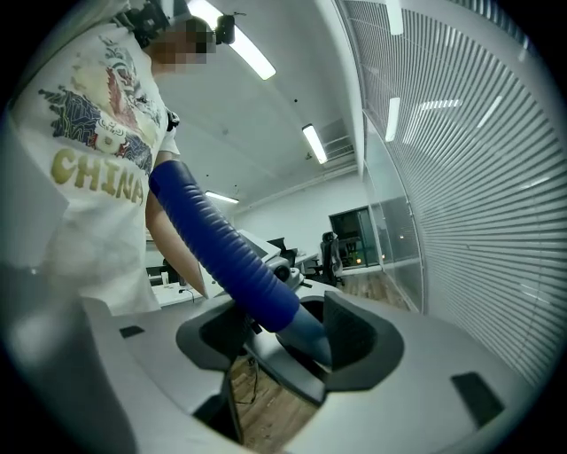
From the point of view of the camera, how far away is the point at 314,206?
4028 mm

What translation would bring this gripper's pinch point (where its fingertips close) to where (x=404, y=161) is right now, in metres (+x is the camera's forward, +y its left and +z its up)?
(0.700, -0.966, 0.582)

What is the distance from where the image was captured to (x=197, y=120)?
185.7 cm

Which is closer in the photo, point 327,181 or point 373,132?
point 373,132

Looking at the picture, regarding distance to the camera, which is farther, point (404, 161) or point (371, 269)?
point (371, 269)

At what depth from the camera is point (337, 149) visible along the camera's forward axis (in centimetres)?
296.0

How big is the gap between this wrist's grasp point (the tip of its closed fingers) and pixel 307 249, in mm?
4094

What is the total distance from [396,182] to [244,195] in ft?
15.817

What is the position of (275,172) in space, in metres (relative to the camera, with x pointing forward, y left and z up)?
(4.099, 0.320, 1.750)

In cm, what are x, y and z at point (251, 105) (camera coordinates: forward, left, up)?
(192.0, 64.0, 222.8)

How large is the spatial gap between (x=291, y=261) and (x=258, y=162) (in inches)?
122.07

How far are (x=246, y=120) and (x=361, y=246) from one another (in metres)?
4.242

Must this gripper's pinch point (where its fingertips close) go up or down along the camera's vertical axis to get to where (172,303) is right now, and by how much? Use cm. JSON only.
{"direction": "down", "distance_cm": 54.1}

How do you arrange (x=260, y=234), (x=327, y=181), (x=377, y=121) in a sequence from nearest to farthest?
1. (x=377, y=121)
2. (x=327, y=181)
3. (x=260, y=234)

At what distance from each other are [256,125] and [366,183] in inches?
109.51

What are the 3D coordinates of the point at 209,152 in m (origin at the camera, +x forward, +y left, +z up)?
(2.689, 1.817, 1.762)

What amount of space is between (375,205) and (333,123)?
2.128 m

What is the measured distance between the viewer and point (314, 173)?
392.1 centimetres

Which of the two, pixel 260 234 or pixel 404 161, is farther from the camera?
pixel 260 234

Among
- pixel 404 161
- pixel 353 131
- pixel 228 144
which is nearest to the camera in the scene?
pixel 404 161

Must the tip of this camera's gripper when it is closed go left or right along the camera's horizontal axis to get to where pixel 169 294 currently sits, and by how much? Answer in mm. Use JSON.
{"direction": "left", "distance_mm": 1104}

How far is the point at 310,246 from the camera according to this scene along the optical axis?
4.065 m

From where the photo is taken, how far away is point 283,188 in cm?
437.7

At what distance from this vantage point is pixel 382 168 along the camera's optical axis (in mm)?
1403

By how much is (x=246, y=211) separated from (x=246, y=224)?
53.5cm

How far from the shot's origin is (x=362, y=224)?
354.3 cm

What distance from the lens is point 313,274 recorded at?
187.3 cm
